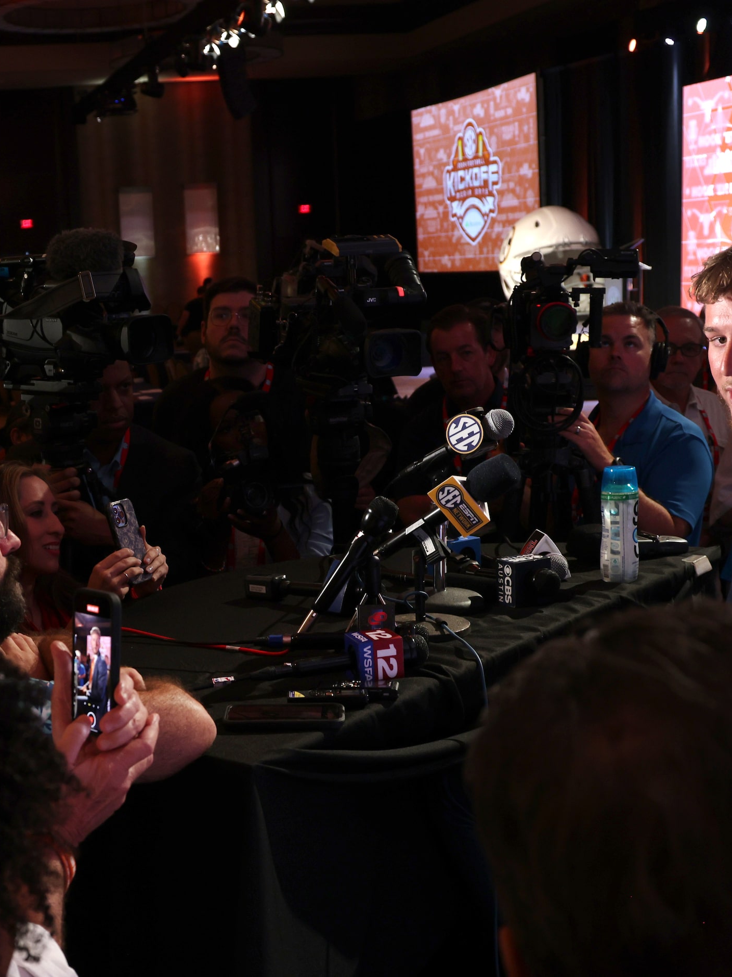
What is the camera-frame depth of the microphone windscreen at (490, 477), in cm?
224.0
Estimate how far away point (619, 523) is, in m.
2.488
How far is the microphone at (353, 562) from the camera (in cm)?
221.3
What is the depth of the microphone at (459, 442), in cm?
234.4
